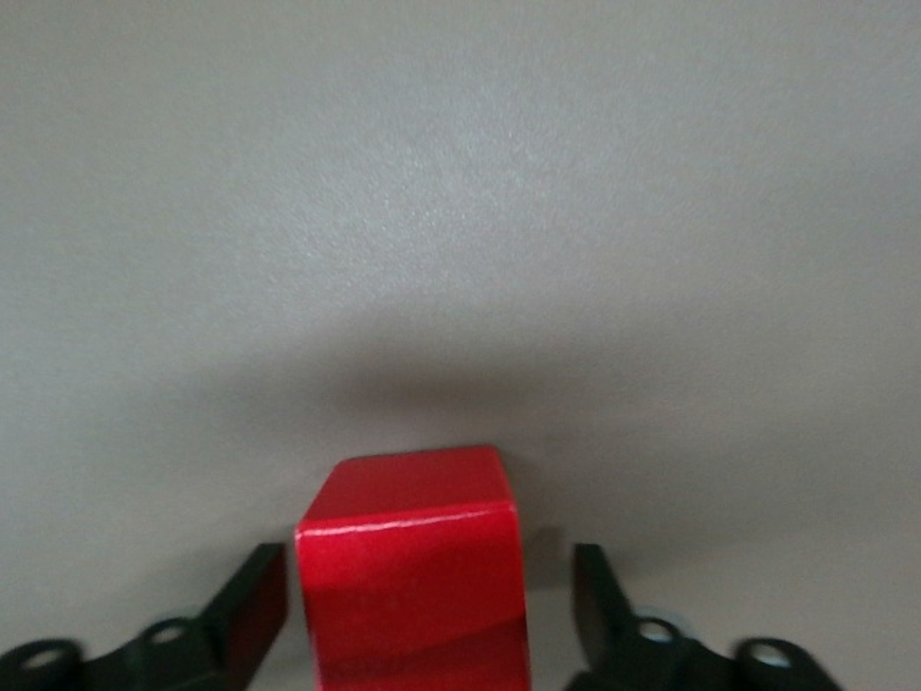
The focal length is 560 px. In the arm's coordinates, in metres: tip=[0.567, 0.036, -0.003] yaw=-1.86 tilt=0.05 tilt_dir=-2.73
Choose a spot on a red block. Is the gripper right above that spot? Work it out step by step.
Red block: at (407, 536)
Where the gripper would land: (430, 562)
Gap right in the picture ≈ -0.003 m
Gap up in the picture ≈ 0.027 m
Picture right, in the arm's axes = (cos(yaw), sin(yaw)) = (cos(-1.86), sin(-1.86)) = (-0.285, -0.958)
Picture up, in the arm's axes = (-sin(yaw), cos(yaw)) = (0.958, -0.285)
Move = gap right * picture right + gap up * picture up = -0.003 * (-0.285, -0.958) + 0.027 * (0.958, -0.285) = (0.027, -0.005) m
Target = tip + move = (0.567, 0.036) + (0.027, -0.005) = (0.594, 0.031) m
Length of the move = sqrt(0.027^2 + (-0.005)^2) = 0.027 m
Lined up (within 0.02 m)? 0.027 >= 0.02, so no
